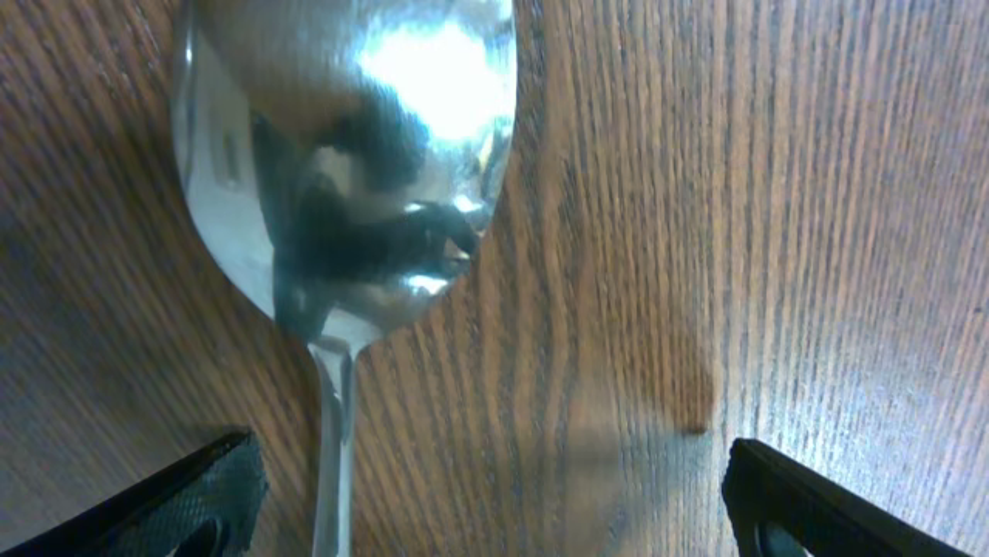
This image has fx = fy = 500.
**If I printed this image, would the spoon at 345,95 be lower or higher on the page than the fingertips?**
In the image, the spoon at 345,95 appears higher than the fingertips.

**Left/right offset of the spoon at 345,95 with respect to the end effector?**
Probably 18 mm left.

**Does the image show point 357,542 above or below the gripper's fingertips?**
In the image, point 357,542 is below the gripper's fingertips.

